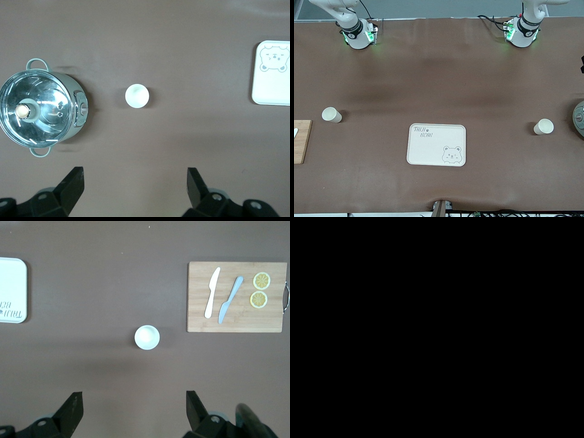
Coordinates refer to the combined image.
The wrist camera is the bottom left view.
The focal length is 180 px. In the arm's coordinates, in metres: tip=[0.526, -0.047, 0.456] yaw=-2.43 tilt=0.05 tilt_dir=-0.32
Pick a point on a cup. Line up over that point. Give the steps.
Cup: pixel (147, 337)
Spot straight below the gripper: (144, 337)
Error right in the picture ~ 0.008 m
Error up in the picture ~ 0.000 m
Picture right, in the arm's axes = (cos(yaw), sin(yaw)) = (cos(-2.43), sin(-2.43)) = (-0.757, -0.653)
Picture up, in the arm's axes = (-sin(yaw), cos(yaw)) = (0.653, -0.757)
Move = error right * picture right + error up * picture up = 0.008 * (-0.757, -0.653) + 0.000 * (0.653, -0.757) = (-0.006, -0.005) m
Goal = tip + move = (0.526, -0.047) + (-0.006, -0.005) = (0.520, -0.052) m
Length of the move = sqrt((-0.006)**2 + (-0.005)**2) = 0.008 m
Lined up before moving (within 0.02 m)? 0.008 < 0.02, so yes
